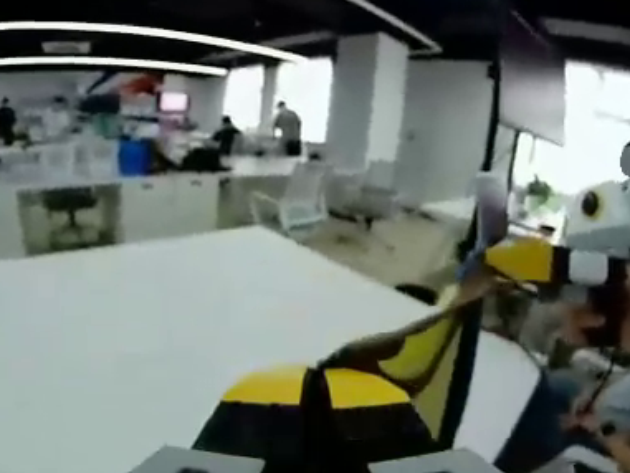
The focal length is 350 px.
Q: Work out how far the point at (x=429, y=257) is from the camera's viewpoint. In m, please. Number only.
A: 3.63
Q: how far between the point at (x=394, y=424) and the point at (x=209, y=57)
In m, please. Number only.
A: 7.46
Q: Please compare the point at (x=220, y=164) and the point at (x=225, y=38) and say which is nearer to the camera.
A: point at (x=220, y=164)
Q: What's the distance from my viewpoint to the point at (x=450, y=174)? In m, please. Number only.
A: 4.86
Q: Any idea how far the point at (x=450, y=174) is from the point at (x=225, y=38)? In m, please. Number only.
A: 4.21
